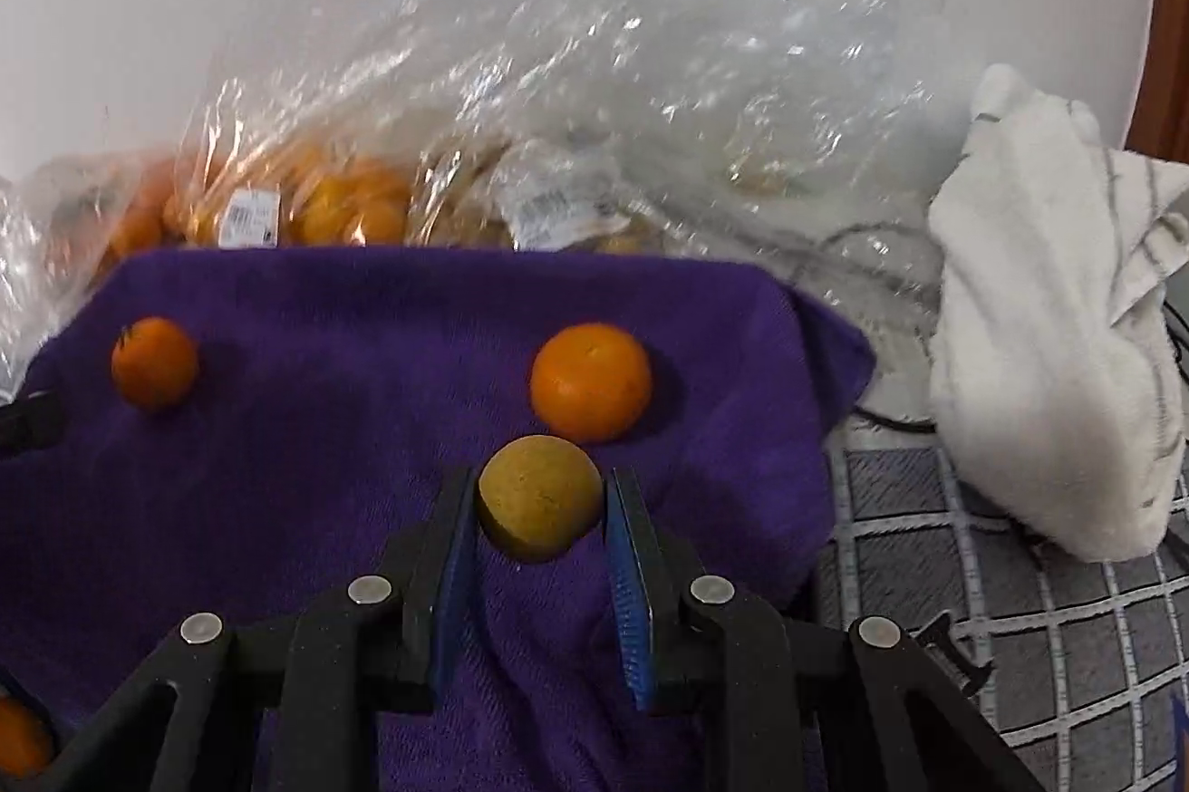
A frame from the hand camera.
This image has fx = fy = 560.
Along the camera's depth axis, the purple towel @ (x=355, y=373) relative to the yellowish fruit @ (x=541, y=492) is farther.
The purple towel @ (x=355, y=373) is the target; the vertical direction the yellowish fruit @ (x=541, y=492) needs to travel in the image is up.
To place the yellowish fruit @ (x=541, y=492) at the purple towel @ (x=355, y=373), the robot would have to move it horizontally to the left in the image.
